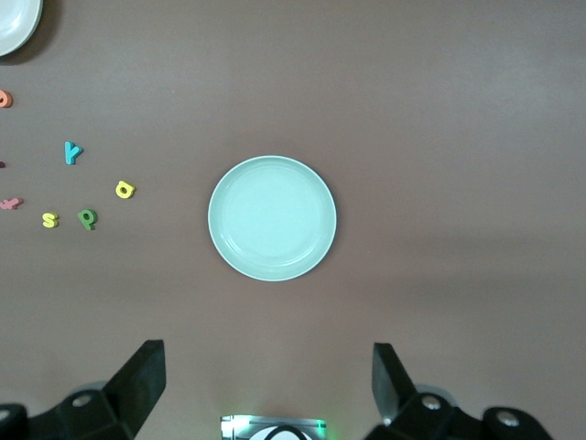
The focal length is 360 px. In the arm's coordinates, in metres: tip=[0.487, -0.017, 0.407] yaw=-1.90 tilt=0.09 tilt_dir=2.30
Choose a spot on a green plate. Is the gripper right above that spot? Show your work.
Green plate: at (272, 218)
Spot straight below the gripper: (297, 208)
Offset right in the image: about -0.040 m
Offset up in the image: about -0.016 m
Image right, in the arm's axes = (cos(yaw), sin(yaw)) = (cos(-1.90), sin(-1.90)) = (-0.323, -0.946)
Image up, in the arm's axes = (-sin(yaw), cos(yaw)) = (0.946, -0.323)
Move = offset right * image right + offset up * image up = -0.040 * (-0.323, -0.946) + (-0.016) * (0.946, -0.323) = (-0.002, 0.043) m
Target = tip + move = (0.487, -0.017) + (-0.002, 0.043) = (0.485, 0.026) m
Length of the move = sqrt((-0.002)^2 + 0.043^2) = 0.043 m
Lined up (within 0.02 m)? 0.043 >= 0.02, so no
